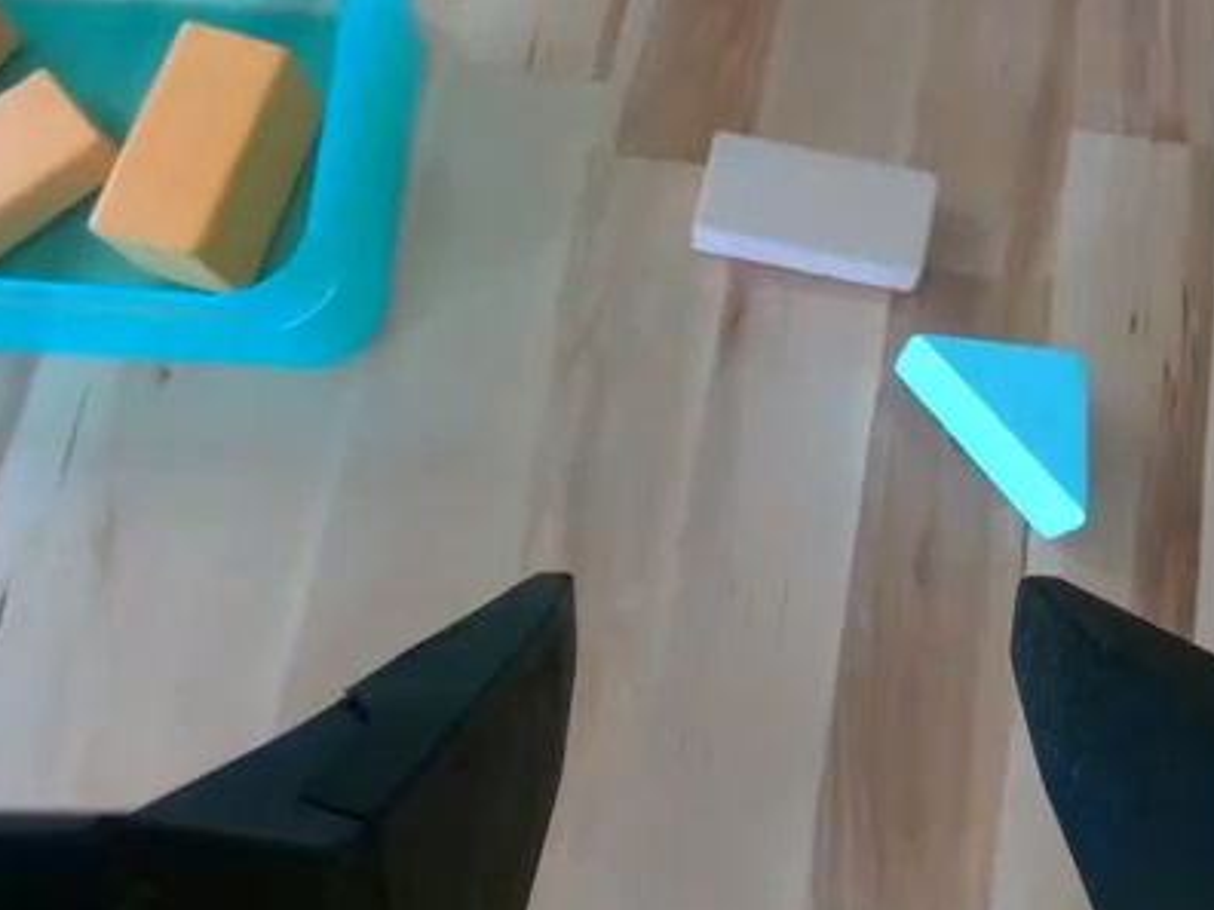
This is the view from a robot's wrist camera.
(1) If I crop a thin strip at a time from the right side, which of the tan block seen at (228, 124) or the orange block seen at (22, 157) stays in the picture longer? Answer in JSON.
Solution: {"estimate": "the orange block"}
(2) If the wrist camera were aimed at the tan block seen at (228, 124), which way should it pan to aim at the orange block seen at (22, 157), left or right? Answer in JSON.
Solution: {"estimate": "left"}
